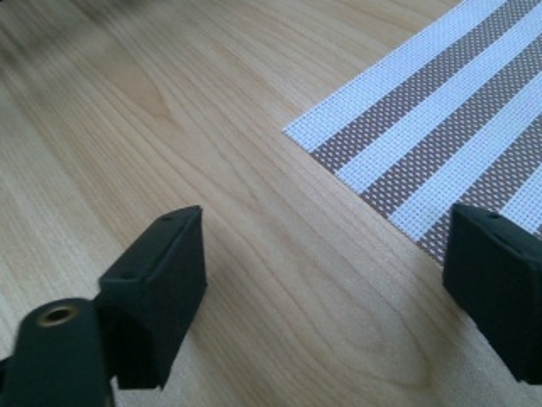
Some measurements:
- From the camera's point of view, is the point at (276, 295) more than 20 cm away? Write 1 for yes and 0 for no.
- 0
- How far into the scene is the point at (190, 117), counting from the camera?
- about 13.2 cm
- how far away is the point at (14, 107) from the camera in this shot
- about 13.8 cm
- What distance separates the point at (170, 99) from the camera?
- about 13.7 cm
